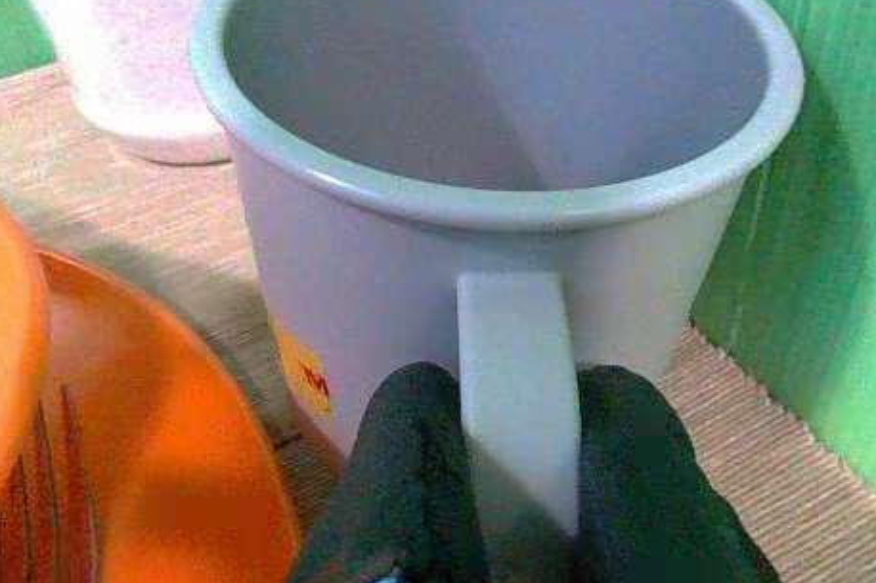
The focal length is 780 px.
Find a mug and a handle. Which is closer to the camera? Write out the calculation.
Mug: pixel (500, 115), depth ≈ 16.3 cm
Handle: pixel (517, 358), depth ≈ 7.9 cm
Compare the depths: 7.9 < 16.3
Closer: handle
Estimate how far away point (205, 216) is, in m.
0.231
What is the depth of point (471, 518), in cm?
6.7
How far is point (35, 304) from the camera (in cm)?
12.9
